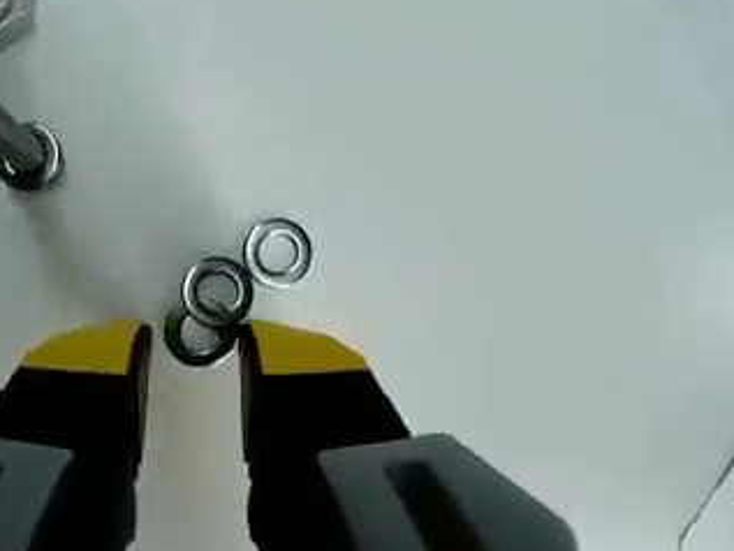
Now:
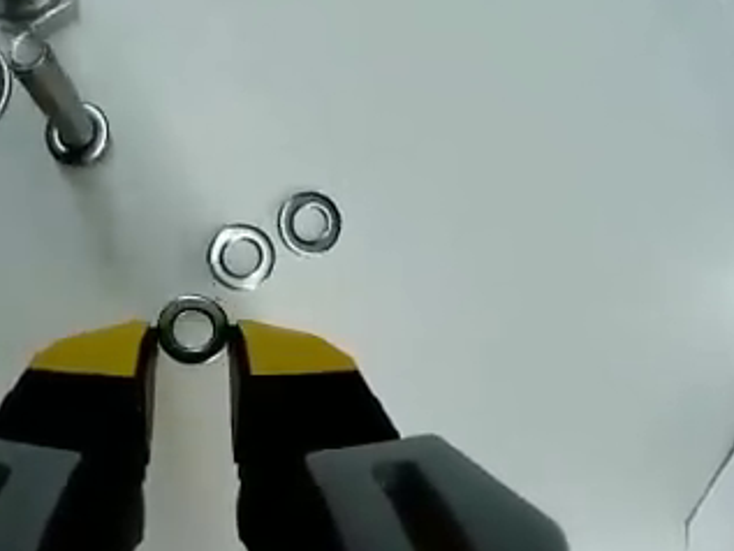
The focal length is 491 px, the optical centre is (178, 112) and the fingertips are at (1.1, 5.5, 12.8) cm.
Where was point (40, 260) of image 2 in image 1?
out of view
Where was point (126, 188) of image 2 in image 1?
[81, 210]
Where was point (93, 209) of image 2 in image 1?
[45, 234]
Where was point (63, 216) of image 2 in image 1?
[13, 241]
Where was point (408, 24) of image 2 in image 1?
[396, 26]
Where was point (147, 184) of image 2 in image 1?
[106, 203]
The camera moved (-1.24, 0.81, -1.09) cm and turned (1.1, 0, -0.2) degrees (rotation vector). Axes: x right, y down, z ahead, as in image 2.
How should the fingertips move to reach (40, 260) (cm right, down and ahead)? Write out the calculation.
Match in image 1: out of view, so can't triangulate
Estimated depth ≈ 13.6 cm
Right of the camera ≈ -4.1 cm
Down from the camera ≈ 4.4 cm
From the fingertips = (right, down, depth) - fingertips = (-4.1, 4.4, 13.6) - (1.1, 5.5, 12.8) = (-5.2, -1.1, 0.8) cm
Would the fingertips close on that exact spot? no
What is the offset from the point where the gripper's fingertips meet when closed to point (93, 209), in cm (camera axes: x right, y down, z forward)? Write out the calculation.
Match in image 1: (45, 234)
Lens distortion: too large to triangulate
Estimated depth ≈ 14.1 cm
Right of the camera = (x - centre x) × depth / focal length = (93 - 178) × 14.1 / 491 = -2.4 cm
Down from the camera = (y - centre y) × depth / focal length = (209 - 112) × 14.1 / 491 = 2.8 cm
From the fingertips = (right, down, depth) - fingertips = (-2.4, 2.8, 14.1) - (1.1, 5.5, 12.8) = (-3.5, -2.7, 1.3) cm
Would the fingertips close on that exact spot? no
